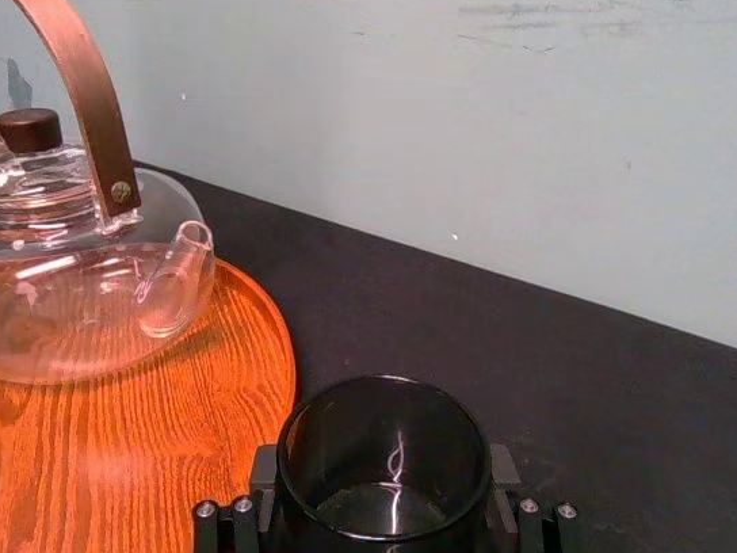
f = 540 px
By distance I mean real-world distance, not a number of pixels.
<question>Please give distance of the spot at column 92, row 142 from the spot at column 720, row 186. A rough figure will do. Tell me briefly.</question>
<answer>Close to 31 cm.</answer>
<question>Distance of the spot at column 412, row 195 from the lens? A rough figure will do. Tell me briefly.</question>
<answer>40 cm or so.</answer>
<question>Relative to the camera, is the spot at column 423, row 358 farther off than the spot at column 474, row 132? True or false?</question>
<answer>False</answer>
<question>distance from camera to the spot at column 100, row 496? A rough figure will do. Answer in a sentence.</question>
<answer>The camera is 21 cm from the spot at column 100, row 496.</answer>
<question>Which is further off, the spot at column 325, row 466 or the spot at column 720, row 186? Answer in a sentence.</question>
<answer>The spot at column 720, row 186 is further.</answer>
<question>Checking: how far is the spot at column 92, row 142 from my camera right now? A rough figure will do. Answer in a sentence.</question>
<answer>Its depth is about 23 cm.</answer>
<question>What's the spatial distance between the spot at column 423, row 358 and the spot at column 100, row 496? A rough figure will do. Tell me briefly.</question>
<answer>Around 17 cm, point to point.</answer>
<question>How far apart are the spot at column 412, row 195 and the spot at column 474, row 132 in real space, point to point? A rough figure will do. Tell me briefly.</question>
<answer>Somewhere around 7 cm.</answer>
